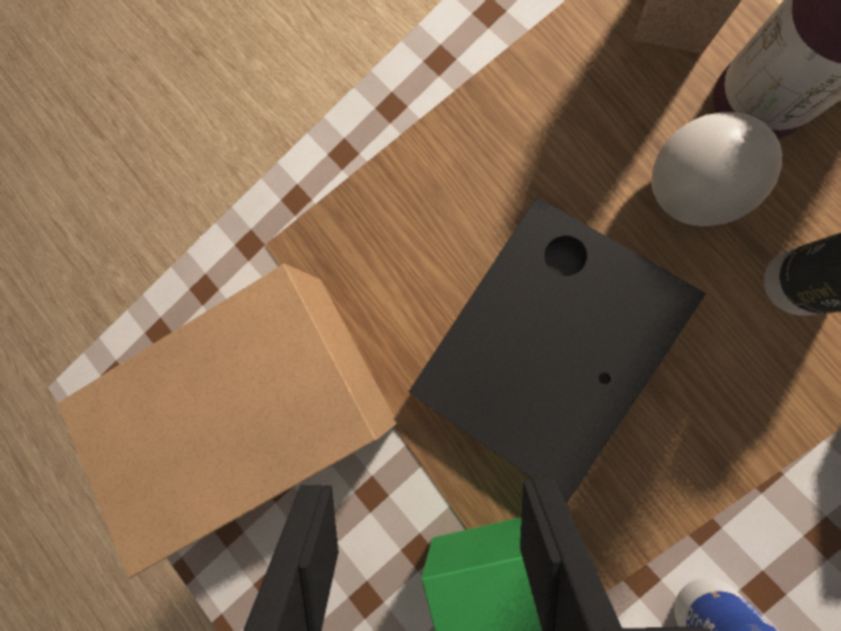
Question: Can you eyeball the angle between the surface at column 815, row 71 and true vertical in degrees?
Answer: 0

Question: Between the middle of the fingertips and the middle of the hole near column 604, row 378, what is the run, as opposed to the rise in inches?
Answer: 4

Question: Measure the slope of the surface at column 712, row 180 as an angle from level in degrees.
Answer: 38

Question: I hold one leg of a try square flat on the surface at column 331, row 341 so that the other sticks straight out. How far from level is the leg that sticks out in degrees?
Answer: 1

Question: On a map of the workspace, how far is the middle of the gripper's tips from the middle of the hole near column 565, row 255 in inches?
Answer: 5

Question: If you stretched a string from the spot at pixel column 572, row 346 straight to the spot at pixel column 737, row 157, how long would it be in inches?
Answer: 5

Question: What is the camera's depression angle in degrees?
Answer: 80

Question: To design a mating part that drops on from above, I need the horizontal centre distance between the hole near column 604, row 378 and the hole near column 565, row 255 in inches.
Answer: 3

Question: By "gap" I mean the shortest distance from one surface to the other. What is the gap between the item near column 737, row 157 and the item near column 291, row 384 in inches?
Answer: 9

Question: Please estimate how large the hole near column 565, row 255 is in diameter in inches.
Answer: 1

